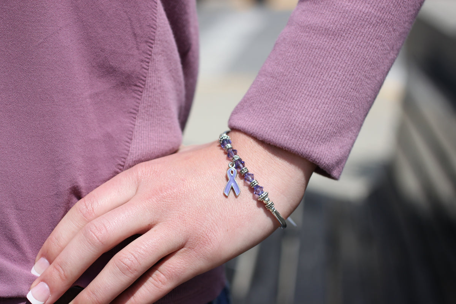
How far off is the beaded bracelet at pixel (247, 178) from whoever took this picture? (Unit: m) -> approximately 0.337 metres
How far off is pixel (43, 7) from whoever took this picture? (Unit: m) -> approximately 0.313 metres
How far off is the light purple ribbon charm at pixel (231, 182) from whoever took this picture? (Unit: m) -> approximately 0.336 metres
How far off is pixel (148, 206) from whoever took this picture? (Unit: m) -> approximately 0.327 metres
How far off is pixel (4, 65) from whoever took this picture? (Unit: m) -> approximately 0.316 metres
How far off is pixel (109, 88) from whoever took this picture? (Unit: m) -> approximately 0.342 metres
